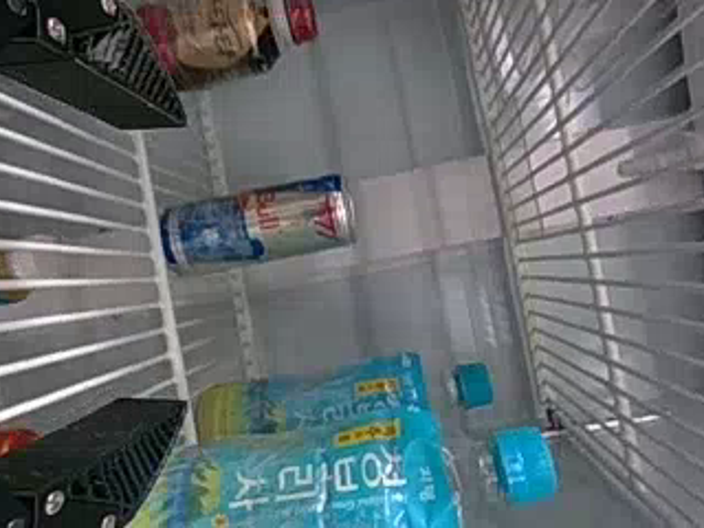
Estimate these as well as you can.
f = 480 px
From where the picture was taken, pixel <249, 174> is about 20.0 in away.
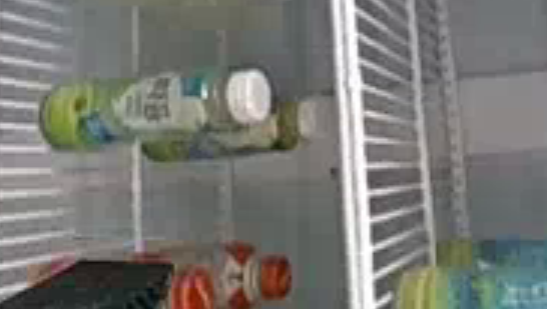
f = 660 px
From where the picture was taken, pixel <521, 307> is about 15.3 in away.
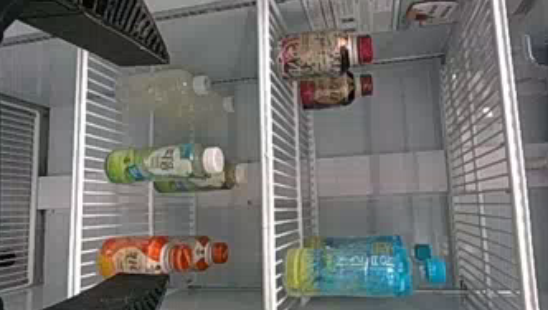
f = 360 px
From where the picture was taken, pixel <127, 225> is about 25.5 in away.
